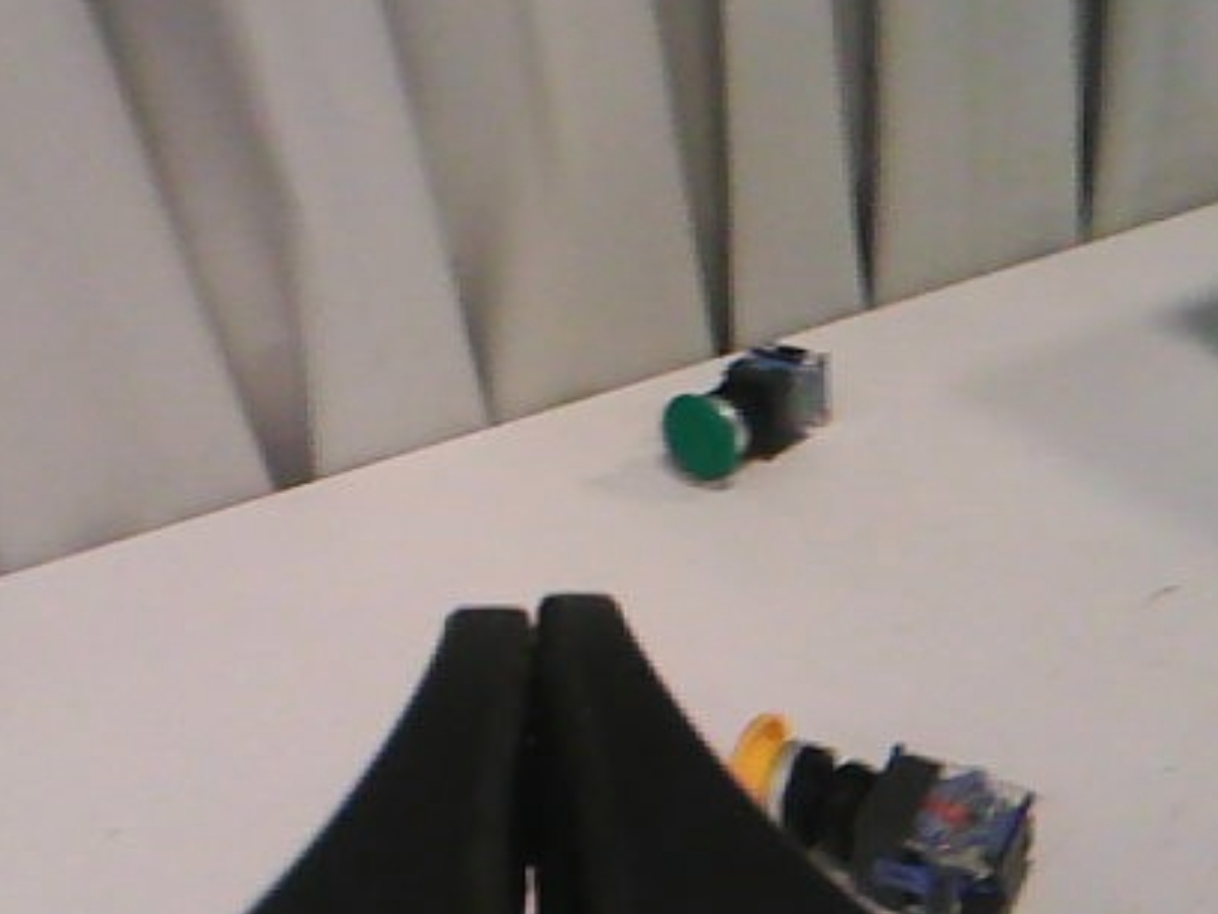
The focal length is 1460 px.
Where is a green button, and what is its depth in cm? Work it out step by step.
Location: (703, 428)
Edges: (667, 437), (747, 437)
Size in the image = 747 − 667 = 80 px
True size ≈ 3.4 cm
Depth = focal length × true size ÷ size in the image = 1460 × 3.4 ÷ 80 = 62.0 cm
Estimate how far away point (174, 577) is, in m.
0.602
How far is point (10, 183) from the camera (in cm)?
55.2
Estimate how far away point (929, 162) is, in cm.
68.4
